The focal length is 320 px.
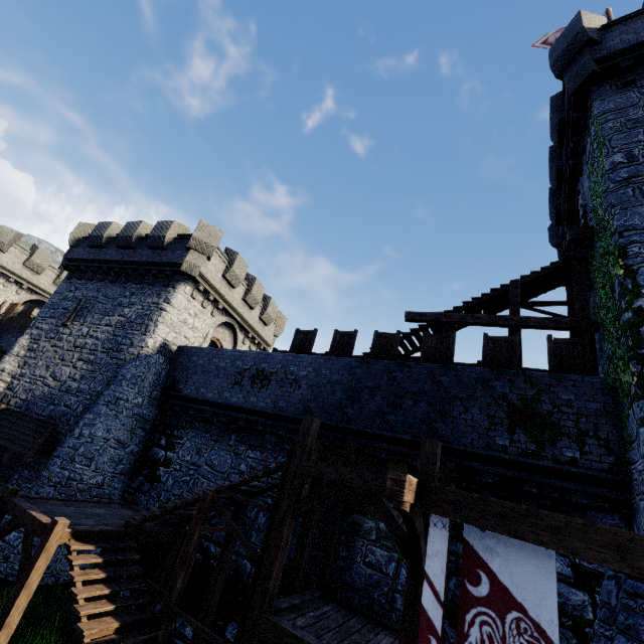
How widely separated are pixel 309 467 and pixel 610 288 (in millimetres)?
8987

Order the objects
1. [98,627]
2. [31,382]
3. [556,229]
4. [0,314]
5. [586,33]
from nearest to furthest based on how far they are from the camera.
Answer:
[98,627] → [586,33] → [31,382] → [556,229] → [0,314]

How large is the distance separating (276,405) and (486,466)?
7.43 m

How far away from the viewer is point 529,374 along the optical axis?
30.9 ft

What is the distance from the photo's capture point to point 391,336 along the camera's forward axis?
43.0 feet

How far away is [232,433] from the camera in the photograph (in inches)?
532

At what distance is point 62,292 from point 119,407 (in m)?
10.6

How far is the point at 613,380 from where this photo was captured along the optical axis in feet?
25.7

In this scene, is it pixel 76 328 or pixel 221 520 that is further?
pixel 76 328

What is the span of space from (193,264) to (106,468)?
1017cm

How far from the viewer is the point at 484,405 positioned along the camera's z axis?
9.52 metres

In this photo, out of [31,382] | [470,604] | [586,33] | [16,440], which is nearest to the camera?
[470,604]

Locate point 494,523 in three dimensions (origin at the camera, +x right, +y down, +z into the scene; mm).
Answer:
(2294, 2682, 4281)

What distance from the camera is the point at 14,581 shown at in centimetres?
1093

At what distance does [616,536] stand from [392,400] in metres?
7.15

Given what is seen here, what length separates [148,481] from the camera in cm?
1419

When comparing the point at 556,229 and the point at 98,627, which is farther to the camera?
the point at 556,229

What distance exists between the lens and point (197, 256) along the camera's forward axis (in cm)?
1748

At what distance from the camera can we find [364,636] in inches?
281

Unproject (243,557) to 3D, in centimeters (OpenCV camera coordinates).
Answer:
(-265, 792, 1081)

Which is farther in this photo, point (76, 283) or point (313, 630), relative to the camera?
point (76, 283)

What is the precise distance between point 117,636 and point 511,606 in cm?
795

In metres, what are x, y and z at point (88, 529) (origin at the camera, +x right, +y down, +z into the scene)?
(-6.02, 5.35, 8.29)
